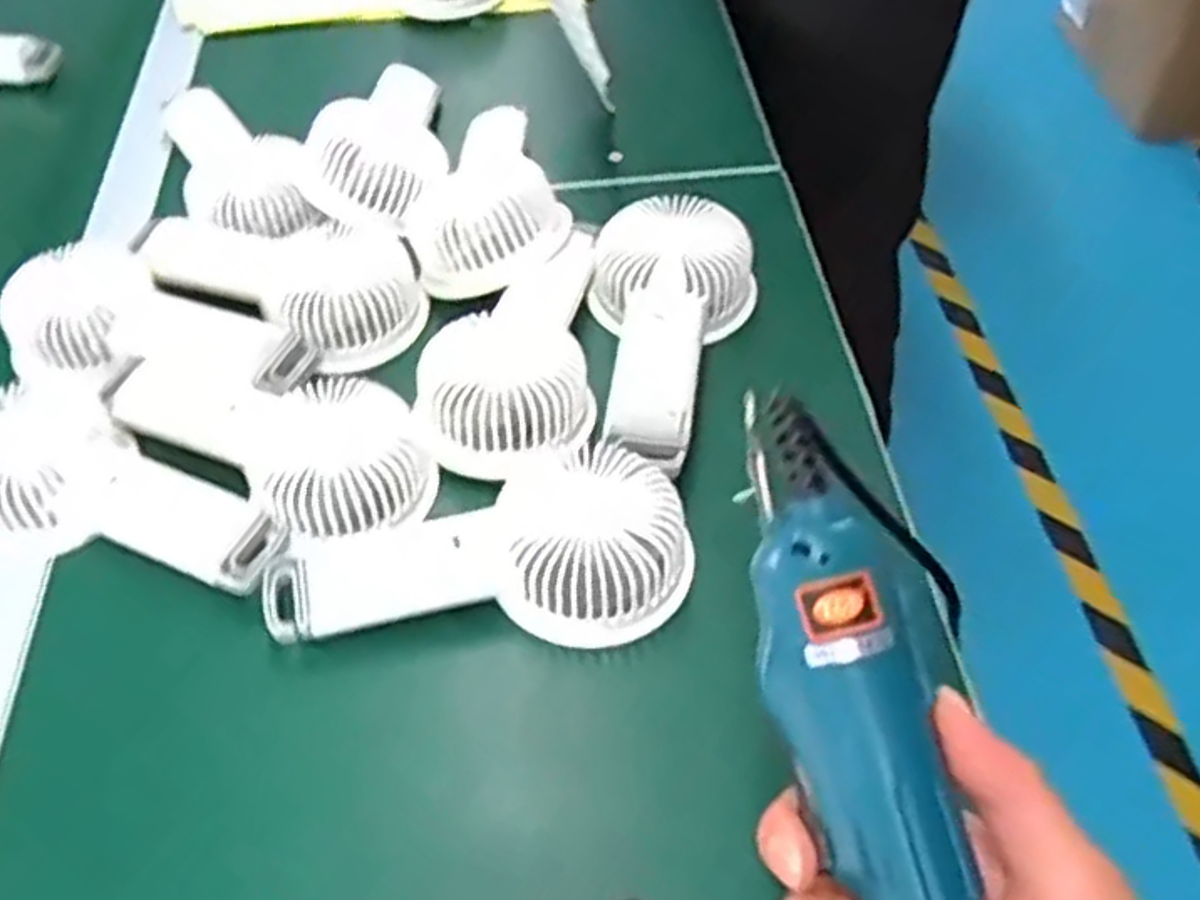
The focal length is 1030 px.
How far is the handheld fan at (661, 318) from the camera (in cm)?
52.7
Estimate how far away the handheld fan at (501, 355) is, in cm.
53.2
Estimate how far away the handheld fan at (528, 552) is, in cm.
45.1
